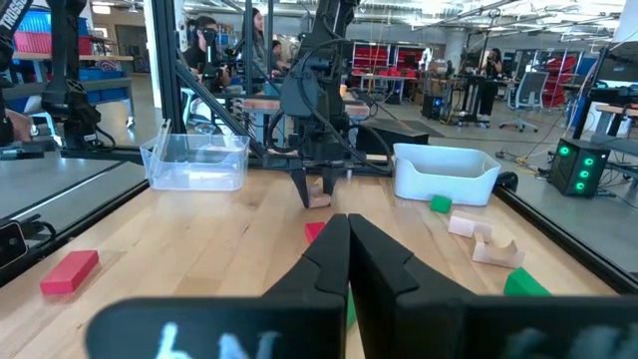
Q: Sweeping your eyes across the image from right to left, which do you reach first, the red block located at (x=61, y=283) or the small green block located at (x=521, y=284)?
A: The small green block.
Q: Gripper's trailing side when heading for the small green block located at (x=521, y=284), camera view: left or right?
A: Left.
